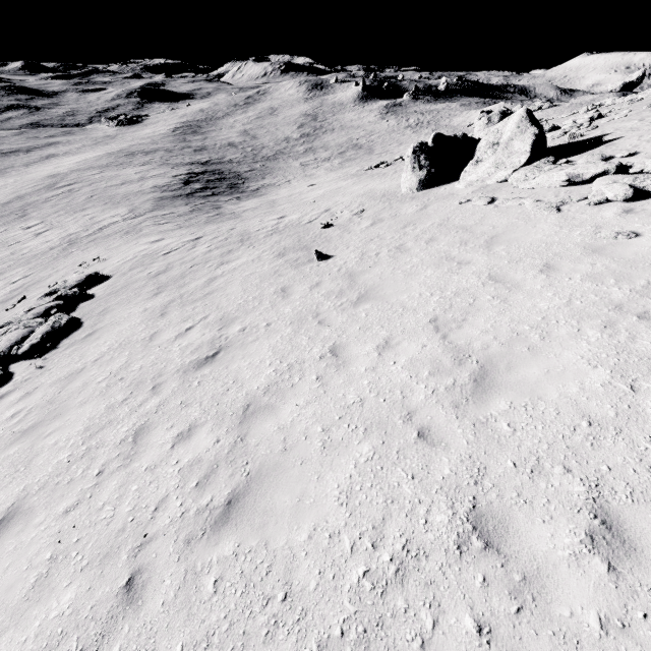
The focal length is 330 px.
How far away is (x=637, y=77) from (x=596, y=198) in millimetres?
64517

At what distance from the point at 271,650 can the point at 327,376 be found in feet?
12.9

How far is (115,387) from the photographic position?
7.89 meters

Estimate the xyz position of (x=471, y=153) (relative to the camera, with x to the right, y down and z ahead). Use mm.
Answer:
(7497, -8856, 16719)

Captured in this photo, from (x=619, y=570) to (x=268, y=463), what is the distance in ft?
13.6

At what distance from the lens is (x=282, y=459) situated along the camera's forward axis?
5.05m

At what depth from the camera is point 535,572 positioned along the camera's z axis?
10.3 ft

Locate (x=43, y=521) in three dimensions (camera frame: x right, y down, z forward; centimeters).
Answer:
(-444, 308, 512)

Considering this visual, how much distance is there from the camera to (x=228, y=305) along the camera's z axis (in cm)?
1046

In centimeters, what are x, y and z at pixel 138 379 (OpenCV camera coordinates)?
(-456, 133, 795)

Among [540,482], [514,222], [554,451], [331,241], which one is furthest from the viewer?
[331,241]

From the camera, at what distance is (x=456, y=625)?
3.00m

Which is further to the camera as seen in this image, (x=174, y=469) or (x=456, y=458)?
(x=174, y=469)

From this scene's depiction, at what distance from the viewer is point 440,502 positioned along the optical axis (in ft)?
12.9

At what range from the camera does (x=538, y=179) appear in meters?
12.0

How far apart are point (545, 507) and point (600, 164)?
12.1 m

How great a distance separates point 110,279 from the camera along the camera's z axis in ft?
51.6

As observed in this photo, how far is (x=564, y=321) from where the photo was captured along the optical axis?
5852mm

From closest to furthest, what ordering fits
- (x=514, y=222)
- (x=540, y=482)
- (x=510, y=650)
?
(x=510, y=650) → (x=540, y=482) → (x=514, y=222)

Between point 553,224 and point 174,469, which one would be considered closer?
point 174,469

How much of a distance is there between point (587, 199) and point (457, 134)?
896cm

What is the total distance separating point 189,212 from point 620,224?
27670 millimetres

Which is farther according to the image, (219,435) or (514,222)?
(514,222)
